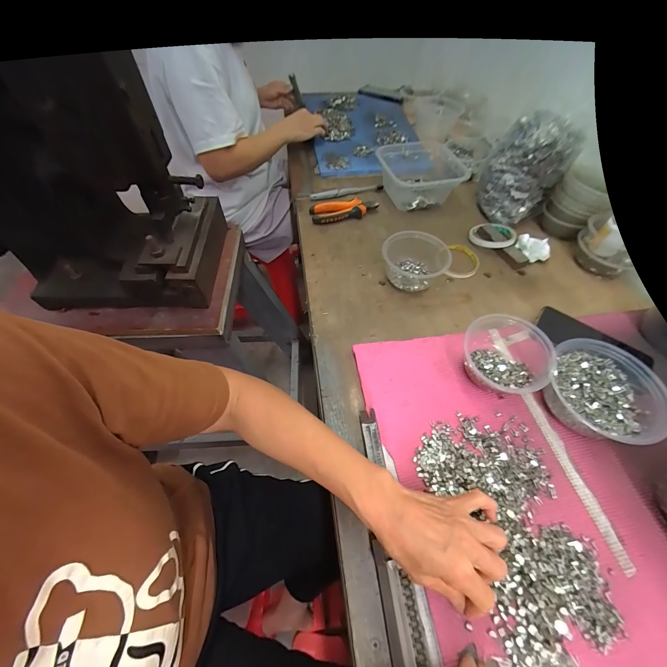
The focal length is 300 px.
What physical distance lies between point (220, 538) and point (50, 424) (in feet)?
1.30

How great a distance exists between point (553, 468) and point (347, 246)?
0.48m

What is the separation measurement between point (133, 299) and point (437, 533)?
580 millimetres

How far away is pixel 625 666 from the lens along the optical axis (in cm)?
26.8

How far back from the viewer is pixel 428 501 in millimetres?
292

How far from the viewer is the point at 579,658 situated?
272 mm

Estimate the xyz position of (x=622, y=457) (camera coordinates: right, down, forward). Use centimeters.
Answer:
(36.0, 15.4, 36.9)

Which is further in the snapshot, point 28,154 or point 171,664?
point 28,154

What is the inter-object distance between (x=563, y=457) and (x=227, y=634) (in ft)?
1.77

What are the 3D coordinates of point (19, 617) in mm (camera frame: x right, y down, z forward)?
(-180, 164, 170)

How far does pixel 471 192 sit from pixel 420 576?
2.545 feet

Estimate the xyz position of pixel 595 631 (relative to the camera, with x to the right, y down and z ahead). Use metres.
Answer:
(0.247, 0.281, 0.279)

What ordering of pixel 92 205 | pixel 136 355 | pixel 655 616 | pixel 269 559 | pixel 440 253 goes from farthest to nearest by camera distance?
pixel 440 253, pixel 269 559, pixel 92 205, pixel 655 616, pixel 136 355

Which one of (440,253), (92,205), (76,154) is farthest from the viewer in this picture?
(440,253)

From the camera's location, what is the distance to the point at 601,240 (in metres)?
0.53

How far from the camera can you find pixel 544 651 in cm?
27.1

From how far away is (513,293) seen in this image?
1.779 ft

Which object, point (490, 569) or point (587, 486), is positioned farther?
point (587, 486)

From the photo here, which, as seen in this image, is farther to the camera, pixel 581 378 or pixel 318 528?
pixel 318 528

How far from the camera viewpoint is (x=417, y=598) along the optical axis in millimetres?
292

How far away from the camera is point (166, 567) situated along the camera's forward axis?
0.27 metres

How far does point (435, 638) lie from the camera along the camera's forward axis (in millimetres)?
277

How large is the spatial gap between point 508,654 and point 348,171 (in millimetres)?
854
